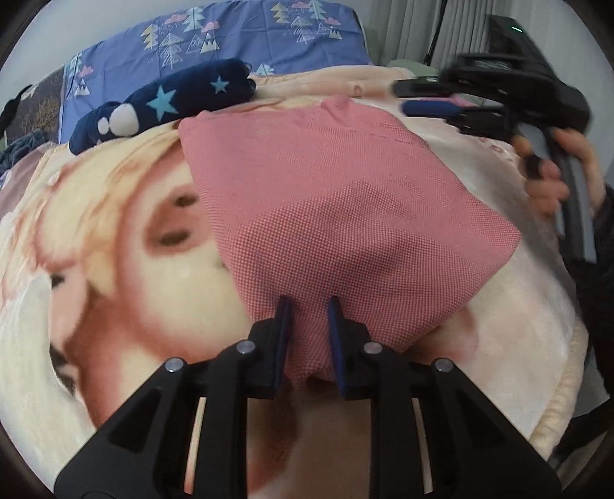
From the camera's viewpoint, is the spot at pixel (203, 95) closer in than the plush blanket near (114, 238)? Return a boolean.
false
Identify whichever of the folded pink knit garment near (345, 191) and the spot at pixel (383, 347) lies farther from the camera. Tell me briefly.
The folded pink knit garment near (345, 191), by depth.
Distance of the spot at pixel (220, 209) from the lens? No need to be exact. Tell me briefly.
Estimated at 5 inches.
